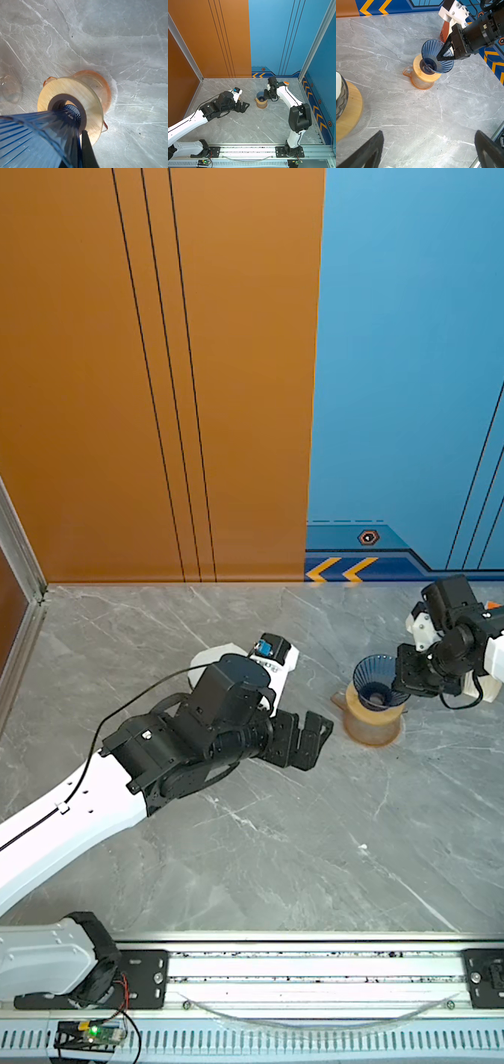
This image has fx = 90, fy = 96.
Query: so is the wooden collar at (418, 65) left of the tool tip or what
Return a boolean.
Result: true
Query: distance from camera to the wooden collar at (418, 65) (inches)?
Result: 11.7
